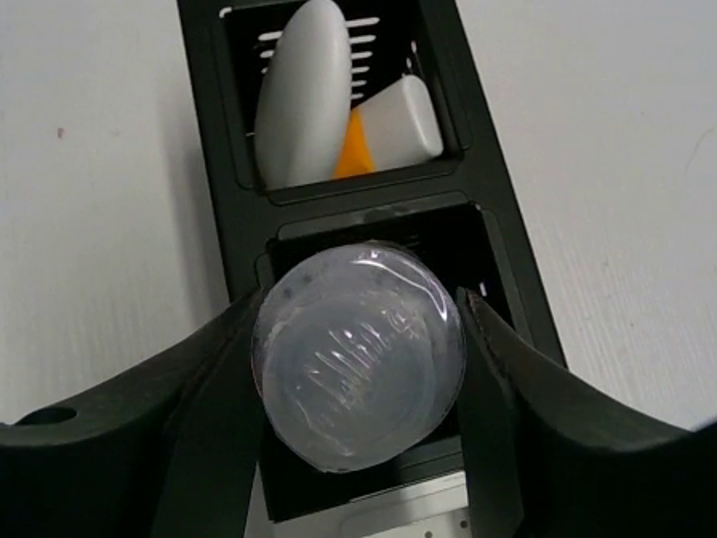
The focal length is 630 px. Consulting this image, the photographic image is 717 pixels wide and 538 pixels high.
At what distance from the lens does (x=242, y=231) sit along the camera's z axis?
0.21 metres

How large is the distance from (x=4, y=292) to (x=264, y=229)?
0.617ft

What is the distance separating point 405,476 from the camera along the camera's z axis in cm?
19.7

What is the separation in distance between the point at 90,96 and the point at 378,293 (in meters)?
0.30

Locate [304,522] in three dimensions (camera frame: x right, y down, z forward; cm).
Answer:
(-1.6, 7.5, 19.1)

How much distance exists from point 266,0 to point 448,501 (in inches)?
7.34

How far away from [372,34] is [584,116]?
18.0 centimetres

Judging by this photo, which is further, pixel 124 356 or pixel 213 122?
pixel 124 356

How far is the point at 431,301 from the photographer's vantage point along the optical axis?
12.2 cm

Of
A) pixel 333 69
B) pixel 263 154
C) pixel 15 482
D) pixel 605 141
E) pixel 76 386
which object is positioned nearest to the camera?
pixel 15 482

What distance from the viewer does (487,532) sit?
0.10 metres

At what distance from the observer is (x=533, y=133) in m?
0.37

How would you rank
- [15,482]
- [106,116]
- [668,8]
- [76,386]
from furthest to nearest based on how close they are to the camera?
[668,8] → [106,116] → [76,386] → [15,482]

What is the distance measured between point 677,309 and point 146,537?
13.91 inches

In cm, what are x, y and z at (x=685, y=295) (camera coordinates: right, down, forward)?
(19.3, 1.6, 35.9)

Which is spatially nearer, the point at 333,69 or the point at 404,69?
the point at 333,69

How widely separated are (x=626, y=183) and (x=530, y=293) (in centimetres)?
19.9

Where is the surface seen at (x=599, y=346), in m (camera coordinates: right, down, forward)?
(0.135, 0.043, 0.347)

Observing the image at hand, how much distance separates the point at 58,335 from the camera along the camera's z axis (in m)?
0.32

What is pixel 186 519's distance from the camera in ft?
0.28

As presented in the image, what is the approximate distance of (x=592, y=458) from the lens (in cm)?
4.9

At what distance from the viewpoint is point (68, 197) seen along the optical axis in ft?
1.11

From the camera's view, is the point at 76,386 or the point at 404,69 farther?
the point at 76,386
